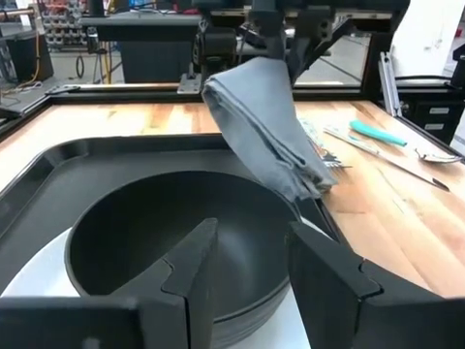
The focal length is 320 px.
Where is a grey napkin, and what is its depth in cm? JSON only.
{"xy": [246, 92], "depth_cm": 27.8}
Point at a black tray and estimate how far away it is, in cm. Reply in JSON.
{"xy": [87, 166], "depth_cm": 45.9}
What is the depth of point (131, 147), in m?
0.501
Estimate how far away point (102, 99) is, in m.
0.712
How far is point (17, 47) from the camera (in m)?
3.433
